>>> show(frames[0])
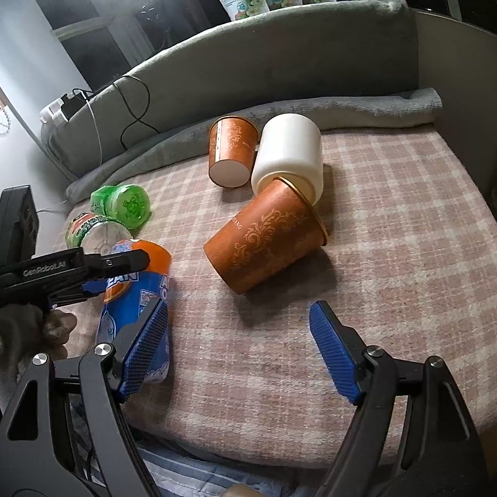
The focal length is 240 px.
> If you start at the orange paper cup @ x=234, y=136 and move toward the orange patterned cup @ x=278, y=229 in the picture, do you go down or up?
down
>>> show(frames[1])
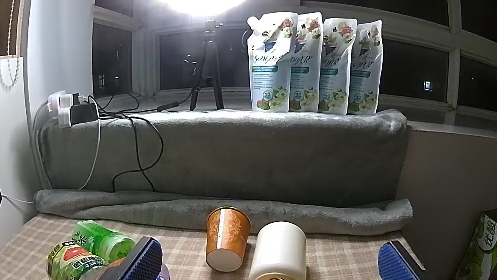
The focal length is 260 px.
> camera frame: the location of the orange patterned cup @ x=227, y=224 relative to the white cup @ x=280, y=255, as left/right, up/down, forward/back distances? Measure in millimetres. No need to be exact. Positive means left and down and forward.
72, -20, 75
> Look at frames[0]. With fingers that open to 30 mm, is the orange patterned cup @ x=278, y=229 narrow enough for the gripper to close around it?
no
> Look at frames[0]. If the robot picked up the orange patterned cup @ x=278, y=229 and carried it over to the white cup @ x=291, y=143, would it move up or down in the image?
up
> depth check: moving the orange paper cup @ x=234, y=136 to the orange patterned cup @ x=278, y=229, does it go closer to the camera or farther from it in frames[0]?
closer
